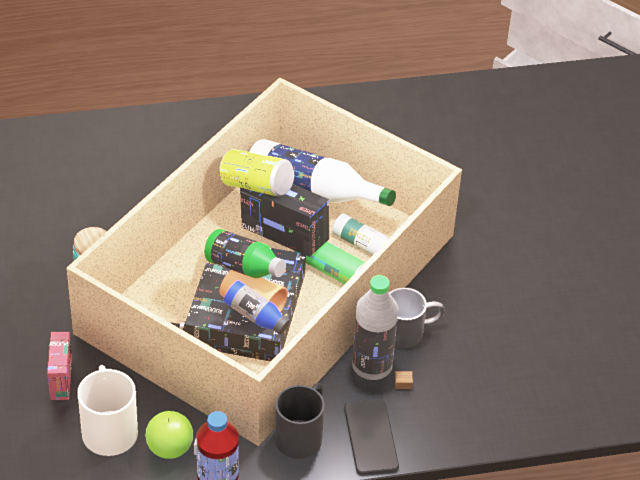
[request] What's the as-the-crow-flies distance from the bottle located at (242, 255) to the spot at pixel (106, 421), in feet?
[reply] 1.2 ft.
[request] Distance of the spot at pixel (77, 458) from camera < 4 ft? Return a boolean.
[reply] False
[request] what is distance of the spot at pixel (106, 421) to the camera
[feet]
[reply] 9.2 ft.
